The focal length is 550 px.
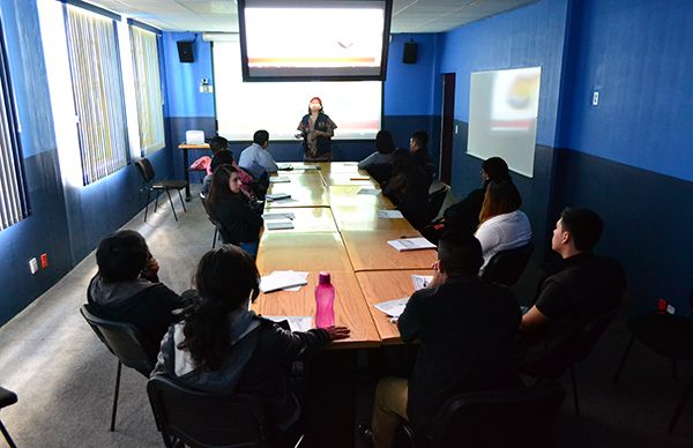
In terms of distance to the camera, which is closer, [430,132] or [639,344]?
[639,344]

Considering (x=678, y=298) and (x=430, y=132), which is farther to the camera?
(x=430, y=132)

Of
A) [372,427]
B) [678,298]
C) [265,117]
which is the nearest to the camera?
[372,427]

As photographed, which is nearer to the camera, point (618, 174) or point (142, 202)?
point (618, 174)

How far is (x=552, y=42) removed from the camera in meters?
5.45

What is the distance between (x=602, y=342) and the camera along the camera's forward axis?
3850mm

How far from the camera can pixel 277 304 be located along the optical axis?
8.84 feet

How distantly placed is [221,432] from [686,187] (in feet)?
11.1

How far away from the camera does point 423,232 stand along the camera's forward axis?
203 inches

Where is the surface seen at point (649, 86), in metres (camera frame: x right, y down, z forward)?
(2.24, -1.02, 4.05)

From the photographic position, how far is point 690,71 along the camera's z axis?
364 cm

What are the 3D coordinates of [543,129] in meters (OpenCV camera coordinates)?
(2.04, -0.98, 5.70)

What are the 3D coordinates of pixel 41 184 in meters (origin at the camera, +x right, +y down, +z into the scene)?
(-2.66, -0.35, 4.78)

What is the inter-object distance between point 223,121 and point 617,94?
7.04 metres

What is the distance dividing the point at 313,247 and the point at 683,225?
8.20 ft

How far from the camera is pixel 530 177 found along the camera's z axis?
6066 millimetres

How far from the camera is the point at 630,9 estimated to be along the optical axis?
4293 mm

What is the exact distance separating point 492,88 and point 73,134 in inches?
199

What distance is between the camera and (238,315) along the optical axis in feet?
6.07

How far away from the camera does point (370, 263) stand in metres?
3.31

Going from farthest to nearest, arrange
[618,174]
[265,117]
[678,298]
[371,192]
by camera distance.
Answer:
[265,117], [371,192], [618,174], [678,298]

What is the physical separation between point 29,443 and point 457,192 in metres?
7.23

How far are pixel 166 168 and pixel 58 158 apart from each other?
4.43 meters
